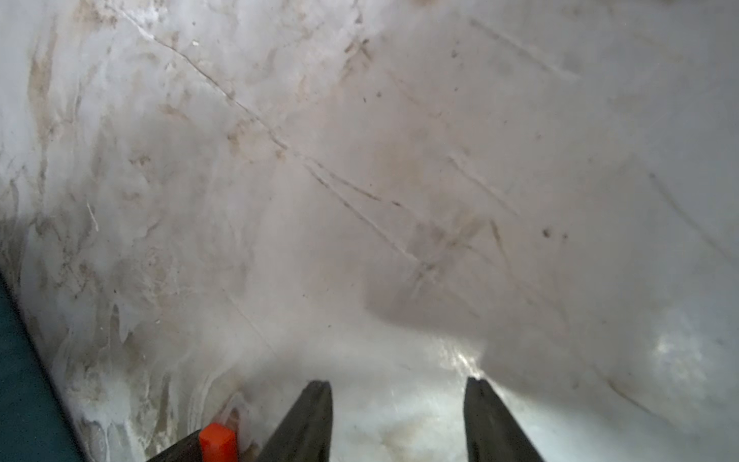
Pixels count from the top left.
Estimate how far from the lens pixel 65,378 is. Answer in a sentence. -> The camera is separated from pixel 65,378 by 10.1 inches.
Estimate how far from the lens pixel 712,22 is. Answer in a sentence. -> The camera is separated from pixel 712,22 by 2.4 inches.
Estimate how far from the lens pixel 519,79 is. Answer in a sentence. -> The camera is separated from pixel 519,79 by 3.2 inches.
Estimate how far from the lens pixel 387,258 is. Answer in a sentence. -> The camera is separated from pixel 387,258 by 4.4 inches.
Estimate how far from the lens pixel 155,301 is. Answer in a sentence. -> The camera is separated from pixel 155,301 by 7.2 inches.
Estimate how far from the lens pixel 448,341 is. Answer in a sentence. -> The camera is separated from pixel 448,341 by 4.2 inches.
